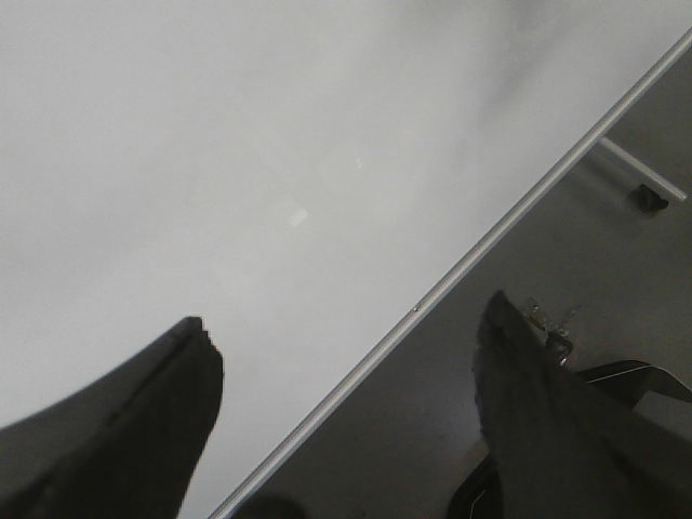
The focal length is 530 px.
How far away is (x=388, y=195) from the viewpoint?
1.231 ft

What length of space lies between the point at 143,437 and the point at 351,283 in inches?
12.02

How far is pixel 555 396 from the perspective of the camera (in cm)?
8.5

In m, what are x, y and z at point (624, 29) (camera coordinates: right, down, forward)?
(0.232, -0.172, 0.447)

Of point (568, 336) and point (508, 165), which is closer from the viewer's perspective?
point (508, 165)

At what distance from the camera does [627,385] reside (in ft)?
3.065

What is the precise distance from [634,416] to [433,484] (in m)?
1.054

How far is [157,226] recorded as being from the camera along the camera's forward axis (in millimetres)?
290

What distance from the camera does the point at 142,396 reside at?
3.35 inches

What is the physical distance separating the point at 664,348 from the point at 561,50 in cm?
89.5

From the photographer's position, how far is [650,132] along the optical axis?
122.2 cm

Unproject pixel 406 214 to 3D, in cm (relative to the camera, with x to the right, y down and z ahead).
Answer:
(4.4, -1.5, 39.1)

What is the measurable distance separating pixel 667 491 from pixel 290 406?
0.363 metres

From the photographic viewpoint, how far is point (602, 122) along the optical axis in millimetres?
478

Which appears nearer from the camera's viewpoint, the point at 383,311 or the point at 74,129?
the point at 74,129

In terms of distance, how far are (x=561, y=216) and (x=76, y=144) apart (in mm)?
1119

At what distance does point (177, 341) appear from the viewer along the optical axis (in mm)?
101

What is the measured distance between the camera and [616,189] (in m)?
1.204

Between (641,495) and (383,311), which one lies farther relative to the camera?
(383,311)

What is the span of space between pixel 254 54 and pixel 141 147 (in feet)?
0.253

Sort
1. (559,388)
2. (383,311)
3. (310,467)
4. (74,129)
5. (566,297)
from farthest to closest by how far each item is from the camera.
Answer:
(566,297) > (310,467) > (383,311) > (74,129) > (559,388)

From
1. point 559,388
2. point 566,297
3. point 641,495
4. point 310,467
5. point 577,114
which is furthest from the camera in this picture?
point 566,297

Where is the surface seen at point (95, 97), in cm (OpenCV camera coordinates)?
(-11.8, -6.4, 25.0)
